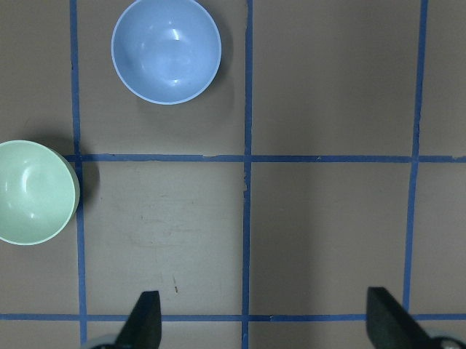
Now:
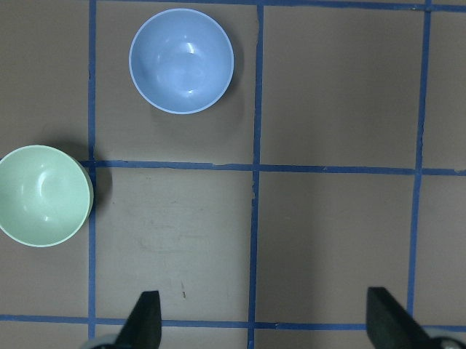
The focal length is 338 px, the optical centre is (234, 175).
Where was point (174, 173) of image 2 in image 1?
[163, 166]
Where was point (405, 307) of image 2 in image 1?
[402, 297]
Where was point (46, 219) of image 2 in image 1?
[32, 216]
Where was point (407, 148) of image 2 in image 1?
[403, 135]
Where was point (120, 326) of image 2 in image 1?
[115, 323]
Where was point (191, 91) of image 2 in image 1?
[178, 80]
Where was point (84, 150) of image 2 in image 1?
[69, 144]
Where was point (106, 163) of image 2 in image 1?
[93, 157]
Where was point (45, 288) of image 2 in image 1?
[34, 286]
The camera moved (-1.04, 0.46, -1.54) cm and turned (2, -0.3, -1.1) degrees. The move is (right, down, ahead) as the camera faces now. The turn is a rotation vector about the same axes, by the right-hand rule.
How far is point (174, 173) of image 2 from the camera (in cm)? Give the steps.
Same point in image 1: (163, 166)
Lens distortion: small
Without the rotation = (163, 166) rotated by (-2, 0.3, 1.1) degrees = (165, 176)
Disparity in x = 165 − 174 = -9 px, too small to triangulate
Depth ≈ 49.8 cm
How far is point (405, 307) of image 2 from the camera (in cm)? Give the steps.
Same point in image 1: (402, 297)
Lens distortion: small
Without the rotation = (402, 297) rotated by (-2, 0.3, 1.1) degrees = (404, 314)
Disparity in y = 314 − 307 = 7 px, too small to triangulate
Depth ≈ 51.3 cm
